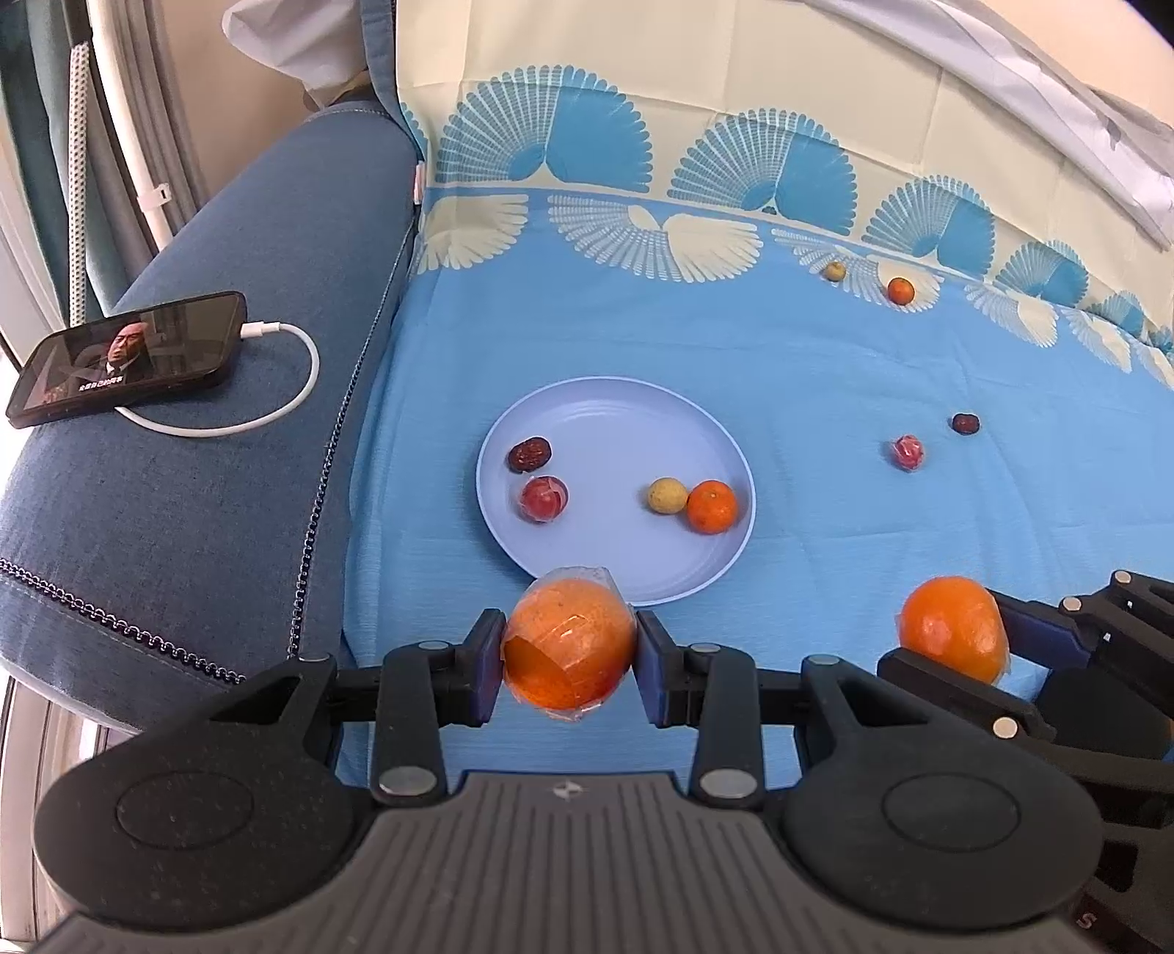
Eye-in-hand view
Operator: What depth would a depth sensor at the camera report for the pale blue plate? Answer in cm. Just the number.
Robot: 42.9
Operator: 1 centimeter of clearance, enough for the red fruit near (544, 498)? Reply YES or NO.
Robot: NO
Operator: I want to know how far the pale blue plate near (617, 435) is from the phone near (177, 346). Answer in cm. Just the number.
Robot: 32.0
Operator: The red fruit near (544, 498) or the phone: which one is nearer the camera?
Robot: phone
